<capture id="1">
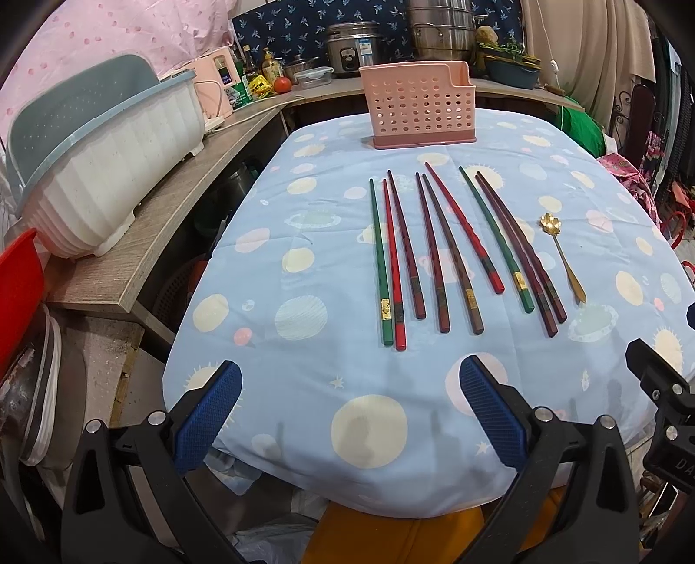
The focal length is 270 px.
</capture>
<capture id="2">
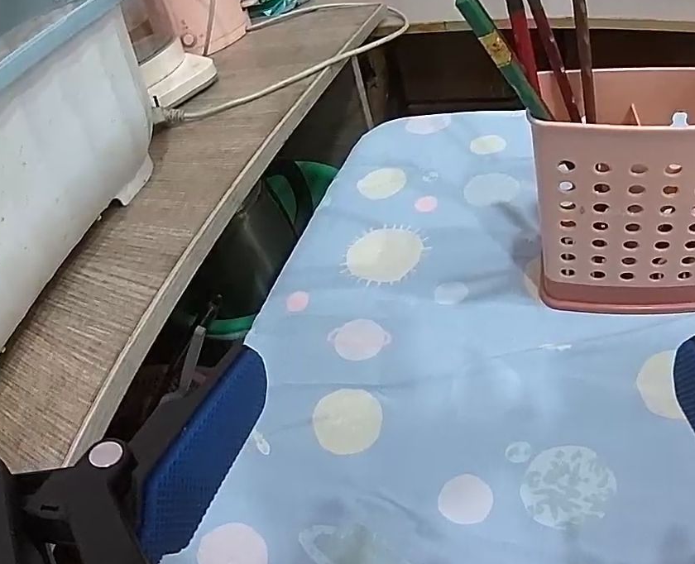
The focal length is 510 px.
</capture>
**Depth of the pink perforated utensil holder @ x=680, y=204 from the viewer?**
It's 0.226 m away.

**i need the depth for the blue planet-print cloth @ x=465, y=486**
About 0.266 m from the camera.

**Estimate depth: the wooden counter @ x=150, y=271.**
Depth: 0.366 m.

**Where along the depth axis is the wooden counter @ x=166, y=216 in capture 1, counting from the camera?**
Estimated at 0.281 m.

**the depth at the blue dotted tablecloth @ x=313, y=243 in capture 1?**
0.289 m or so.

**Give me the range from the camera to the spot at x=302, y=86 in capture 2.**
About 0.502 m from the camera.

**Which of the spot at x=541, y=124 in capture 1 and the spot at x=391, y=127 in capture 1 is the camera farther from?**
The spot at x=541, y=124 in capture 1, I'd say.

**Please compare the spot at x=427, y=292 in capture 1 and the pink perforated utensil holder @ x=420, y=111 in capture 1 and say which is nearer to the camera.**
That would be the spot at x=427, y=292 in capture 1.

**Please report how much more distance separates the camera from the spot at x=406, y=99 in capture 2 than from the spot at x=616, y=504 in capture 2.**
Estimated 0.626 m.

